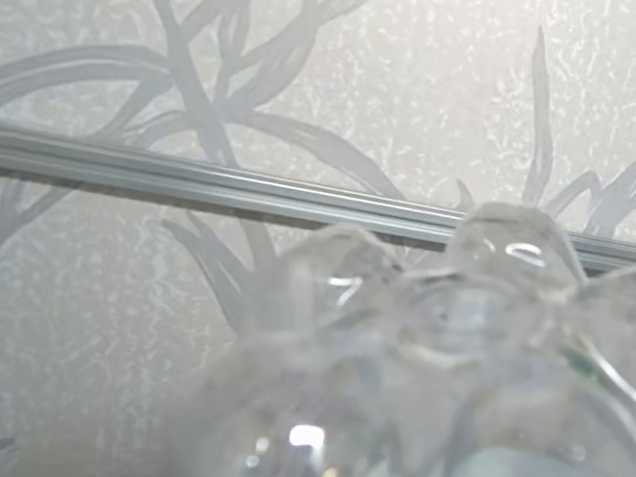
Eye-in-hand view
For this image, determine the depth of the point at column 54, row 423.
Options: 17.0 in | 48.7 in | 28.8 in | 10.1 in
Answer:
28.8 in
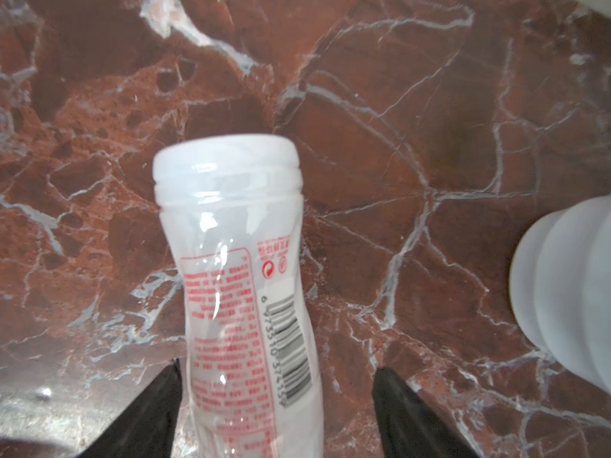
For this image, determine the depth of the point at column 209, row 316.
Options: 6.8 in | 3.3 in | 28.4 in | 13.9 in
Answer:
3.3 in
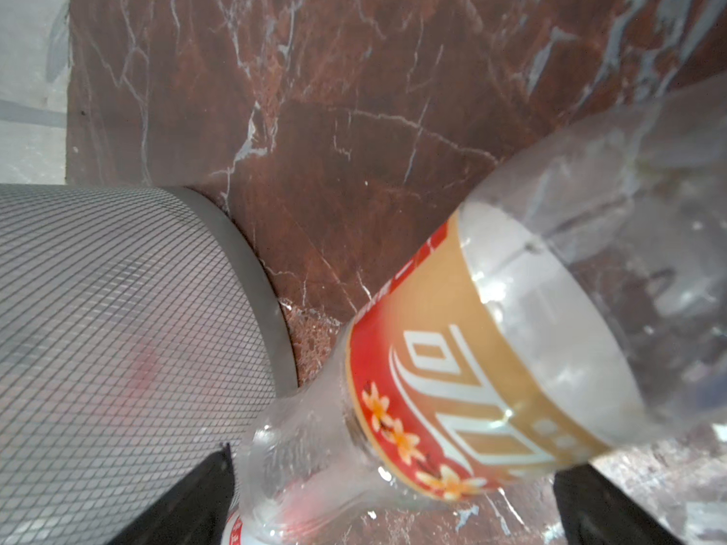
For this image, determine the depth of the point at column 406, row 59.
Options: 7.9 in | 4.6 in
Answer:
4.6 in
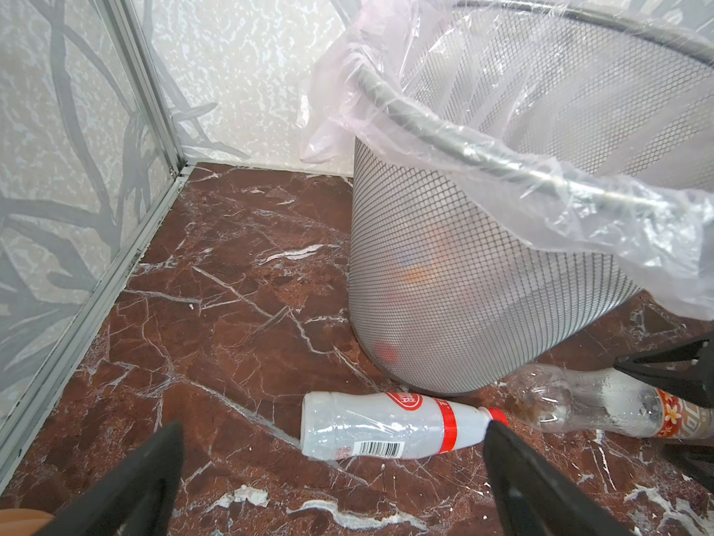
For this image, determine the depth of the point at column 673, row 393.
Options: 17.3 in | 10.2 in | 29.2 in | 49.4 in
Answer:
10.2 in
